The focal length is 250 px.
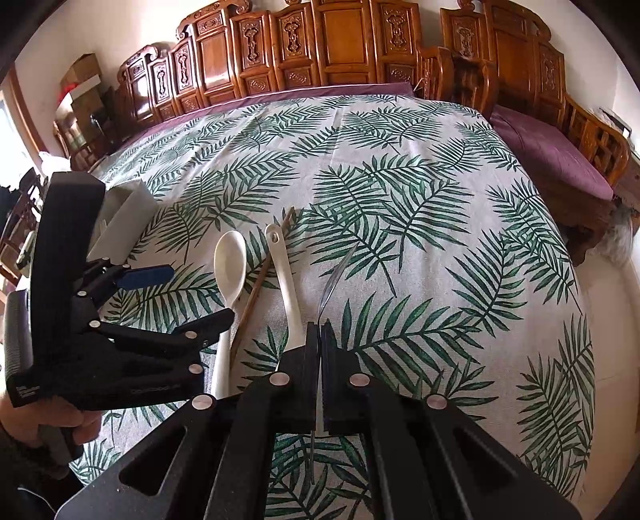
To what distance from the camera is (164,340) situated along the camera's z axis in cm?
11.1

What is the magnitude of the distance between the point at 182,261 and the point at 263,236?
9.4cm

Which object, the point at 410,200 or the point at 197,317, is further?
the point at 410,200

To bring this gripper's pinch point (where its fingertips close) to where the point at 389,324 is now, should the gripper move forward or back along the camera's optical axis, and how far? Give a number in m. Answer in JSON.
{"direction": "forward", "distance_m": 0.039}

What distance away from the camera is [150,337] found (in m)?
0.107

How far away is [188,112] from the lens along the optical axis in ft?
3.730

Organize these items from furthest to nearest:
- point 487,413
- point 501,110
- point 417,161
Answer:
point 501,110
point 417,161
point 487,413

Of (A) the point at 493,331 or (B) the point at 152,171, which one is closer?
(A) the point at 493,331

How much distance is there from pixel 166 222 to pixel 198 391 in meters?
0.255

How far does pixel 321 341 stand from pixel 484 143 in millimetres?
412

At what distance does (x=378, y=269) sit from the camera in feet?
0.640

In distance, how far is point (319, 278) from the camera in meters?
0.198

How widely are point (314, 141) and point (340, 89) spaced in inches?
29.80

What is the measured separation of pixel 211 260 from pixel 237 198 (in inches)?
3.66

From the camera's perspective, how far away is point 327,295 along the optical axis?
0.188 m

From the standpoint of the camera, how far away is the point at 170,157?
1.382 ft

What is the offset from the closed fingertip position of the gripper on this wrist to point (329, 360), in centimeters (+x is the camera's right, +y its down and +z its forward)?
(0.3, -0.1, -3.8)

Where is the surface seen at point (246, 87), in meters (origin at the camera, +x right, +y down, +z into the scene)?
(-0.379, -0.957, 0.995)

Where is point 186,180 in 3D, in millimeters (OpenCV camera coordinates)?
(-210, -142, 334)

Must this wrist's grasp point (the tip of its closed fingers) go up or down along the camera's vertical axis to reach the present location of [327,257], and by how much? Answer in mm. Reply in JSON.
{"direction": "up", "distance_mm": 48}

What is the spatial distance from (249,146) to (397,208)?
0.271 metres

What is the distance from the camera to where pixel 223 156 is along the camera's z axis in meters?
0.354

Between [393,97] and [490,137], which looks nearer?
[490,137]

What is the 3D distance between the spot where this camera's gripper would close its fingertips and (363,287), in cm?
7.1

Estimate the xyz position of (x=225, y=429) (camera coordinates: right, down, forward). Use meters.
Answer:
(-0.030, 0.052, 0.064)

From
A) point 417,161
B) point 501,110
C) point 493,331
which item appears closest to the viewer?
point 493,331

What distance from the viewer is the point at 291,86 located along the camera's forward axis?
3.155 feet
